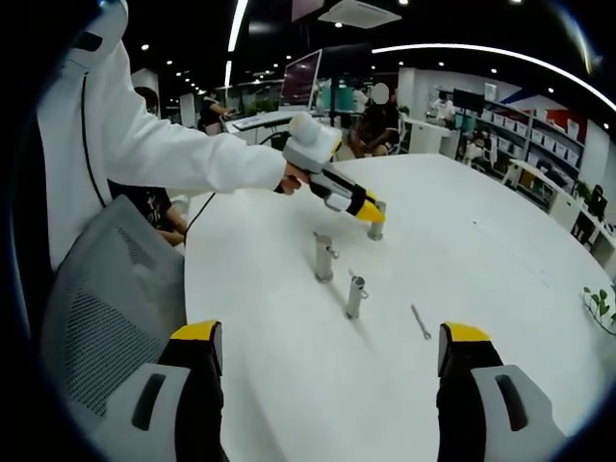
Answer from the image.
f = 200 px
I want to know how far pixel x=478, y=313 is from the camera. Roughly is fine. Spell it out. Twenty-one centimetres
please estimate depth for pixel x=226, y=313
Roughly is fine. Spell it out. Twenty-three centimetres
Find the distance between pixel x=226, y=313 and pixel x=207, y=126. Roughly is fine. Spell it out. Three hundred forty-five centimetres
